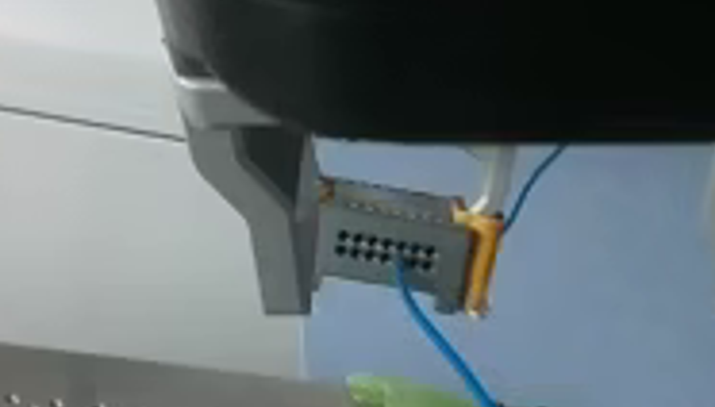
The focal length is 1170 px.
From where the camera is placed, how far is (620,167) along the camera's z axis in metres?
1.081

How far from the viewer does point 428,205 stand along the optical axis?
322mm

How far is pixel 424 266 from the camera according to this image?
1.051 feet

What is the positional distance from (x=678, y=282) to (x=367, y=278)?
0.641 m

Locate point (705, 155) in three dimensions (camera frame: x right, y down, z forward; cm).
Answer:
(33.9, -4.7, 112.2)

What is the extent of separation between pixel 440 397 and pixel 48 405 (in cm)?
21.0

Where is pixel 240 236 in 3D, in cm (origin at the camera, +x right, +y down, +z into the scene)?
(-10.9, 3.1, 109.9)

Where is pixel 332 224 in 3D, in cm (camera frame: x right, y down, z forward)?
(-0.7, 0.6, 31.5)

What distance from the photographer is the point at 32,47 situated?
123.7 cm

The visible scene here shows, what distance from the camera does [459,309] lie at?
12.84 inches

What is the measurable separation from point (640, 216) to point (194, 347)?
0.441 metres

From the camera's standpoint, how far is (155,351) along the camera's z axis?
1.127 m

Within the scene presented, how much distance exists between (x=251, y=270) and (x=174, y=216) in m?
0.088

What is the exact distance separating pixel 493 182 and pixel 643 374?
20.00 inches

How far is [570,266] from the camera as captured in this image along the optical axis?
2.989ft

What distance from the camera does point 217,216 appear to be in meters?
1.092

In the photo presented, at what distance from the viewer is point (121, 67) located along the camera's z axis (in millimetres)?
1235
